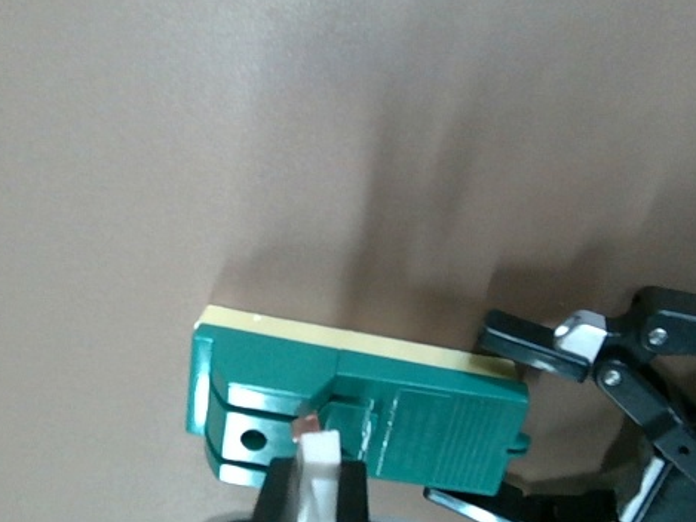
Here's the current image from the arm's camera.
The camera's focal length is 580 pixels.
Prompt: What depth does the camera see point (211,203) at? Reply in plain English.
Response: About 0.204 m.

Prompt: From the camera, how far is point (2,111)? Reply in plain English.
Response: Its depth is about 0.197 m.

Prompt: In the actual world, point (2,111) is how far from point (95,420)? Reply in plain English.
Response: I'd say 0.124 m.

Prompt: Please give distance of point (211,203) from point (382,282). Reply in plain English.
Response: Estimated: 0.067 m.

Prompt: What depth would a depth sensor at the camera report for point (95,420)? Reply in plain English.
Response: About 0.234 m.

Prompt: what is the distance from camera to point (144,478) minus the distance to point (570,91)
Reply in plain English.
Response: About 0.054 m further away.

Prompt: Judging from the image, how far is point (224,476) from point (144,478)? Reply in plain English.
Response: Somewhere around 0.078 m.

Prompt: In this picture, how far from the camera is point (382,282)? Reply in plain English.
Response: It's 0.211 m away.

